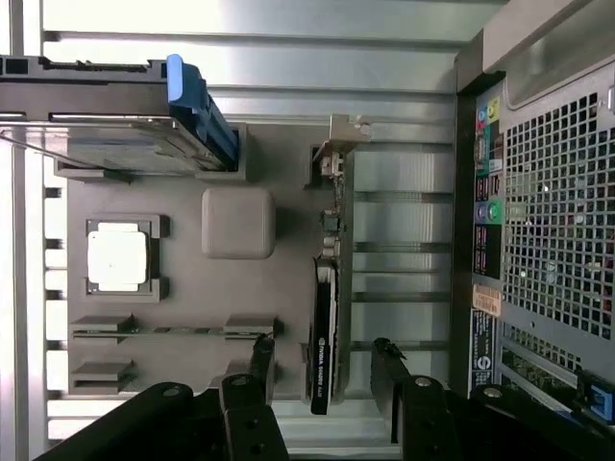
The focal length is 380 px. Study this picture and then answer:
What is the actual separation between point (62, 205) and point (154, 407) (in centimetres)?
26.3

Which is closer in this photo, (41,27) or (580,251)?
(580,251)

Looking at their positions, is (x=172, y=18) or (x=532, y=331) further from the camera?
(x=172, y=18)

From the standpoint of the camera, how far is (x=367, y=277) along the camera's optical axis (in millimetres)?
302

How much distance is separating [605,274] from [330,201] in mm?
176

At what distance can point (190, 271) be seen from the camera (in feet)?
0.950

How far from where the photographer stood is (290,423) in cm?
30.3

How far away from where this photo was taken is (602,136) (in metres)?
0.169

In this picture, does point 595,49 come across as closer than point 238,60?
Yes

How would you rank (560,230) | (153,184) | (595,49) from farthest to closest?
(153,184) → (560,230) → (595,49)

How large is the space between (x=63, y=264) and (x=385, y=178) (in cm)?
26.2

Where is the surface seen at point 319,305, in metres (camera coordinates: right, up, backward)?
(0.007, -0.041, -0.219)

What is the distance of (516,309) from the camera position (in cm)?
22.9

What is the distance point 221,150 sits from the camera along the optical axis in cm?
21.6

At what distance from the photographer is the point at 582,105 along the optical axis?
179 mm

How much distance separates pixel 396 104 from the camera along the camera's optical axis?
0.298 meters

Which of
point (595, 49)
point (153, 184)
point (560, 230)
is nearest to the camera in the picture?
point (595, 49)

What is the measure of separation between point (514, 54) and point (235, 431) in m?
0.244

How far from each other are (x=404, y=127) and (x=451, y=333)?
16.5 centimetres

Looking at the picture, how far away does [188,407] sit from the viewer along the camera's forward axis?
0.094 metres

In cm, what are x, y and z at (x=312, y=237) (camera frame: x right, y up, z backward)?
(0.5, -0.2, -29.3)

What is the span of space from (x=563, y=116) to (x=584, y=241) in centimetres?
6.5

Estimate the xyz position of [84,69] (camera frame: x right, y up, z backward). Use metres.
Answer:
(-0.083, 0.061, -0.139)
